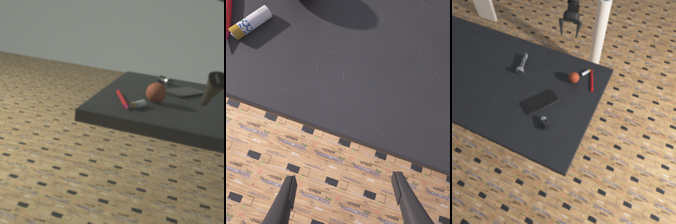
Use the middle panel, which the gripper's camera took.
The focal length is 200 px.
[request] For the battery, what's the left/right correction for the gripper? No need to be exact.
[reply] left: 4 inches
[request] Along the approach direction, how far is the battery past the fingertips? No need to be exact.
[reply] 6 inches
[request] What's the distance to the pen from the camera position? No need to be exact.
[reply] 9 inches
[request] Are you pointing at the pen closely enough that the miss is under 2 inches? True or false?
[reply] false
